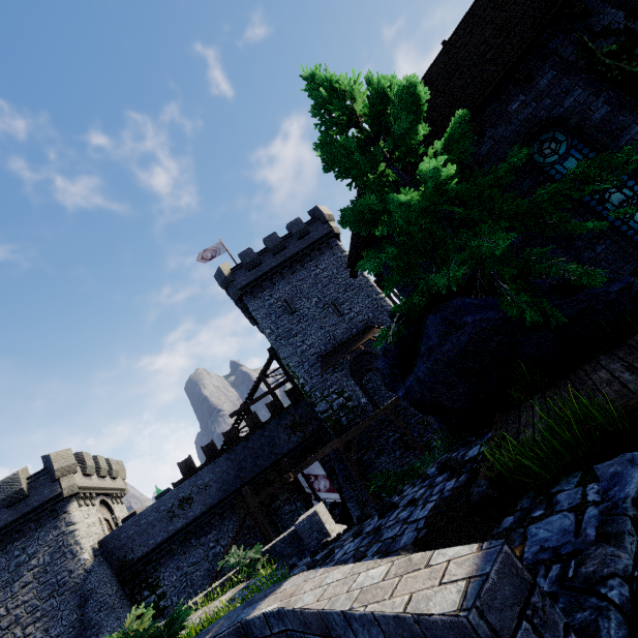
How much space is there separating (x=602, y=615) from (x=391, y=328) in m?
5.64

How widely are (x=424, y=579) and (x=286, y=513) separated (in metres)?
26.3

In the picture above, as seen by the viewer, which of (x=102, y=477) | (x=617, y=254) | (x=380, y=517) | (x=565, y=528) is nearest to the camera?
(x=565, y=528)

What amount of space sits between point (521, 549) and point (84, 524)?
29810mm

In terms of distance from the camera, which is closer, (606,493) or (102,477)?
(606,493)

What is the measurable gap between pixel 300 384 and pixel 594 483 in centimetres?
2333

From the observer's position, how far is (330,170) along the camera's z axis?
7.61m

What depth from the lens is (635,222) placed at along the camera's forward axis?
766 cm

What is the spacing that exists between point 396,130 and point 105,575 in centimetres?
2957

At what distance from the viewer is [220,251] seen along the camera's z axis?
31.2 m

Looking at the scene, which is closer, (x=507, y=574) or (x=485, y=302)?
(x=507, y=574)

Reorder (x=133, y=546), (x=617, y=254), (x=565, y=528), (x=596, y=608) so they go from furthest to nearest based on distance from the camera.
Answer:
(x=133, y=546), (x=617, y=254), (x=565, y=528), (x=596, y=608)

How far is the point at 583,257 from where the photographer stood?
8.05 metres

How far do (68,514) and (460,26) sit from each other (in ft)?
109

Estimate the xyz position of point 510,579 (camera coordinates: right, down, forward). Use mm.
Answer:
(835, 1137, 1472)

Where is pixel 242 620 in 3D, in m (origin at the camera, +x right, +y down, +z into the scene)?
(-0.74, 2.89, 3.21)

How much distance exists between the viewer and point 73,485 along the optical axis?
2318cm

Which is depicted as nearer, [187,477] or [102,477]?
[187,477]

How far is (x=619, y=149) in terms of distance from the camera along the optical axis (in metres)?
7.27

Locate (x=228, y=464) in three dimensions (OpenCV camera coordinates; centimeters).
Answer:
(-694, 1104, 2520)

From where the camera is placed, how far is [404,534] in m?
4.39

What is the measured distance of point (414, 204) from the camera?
606 cm

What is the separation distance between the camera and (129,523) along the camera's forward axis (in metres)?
23.7
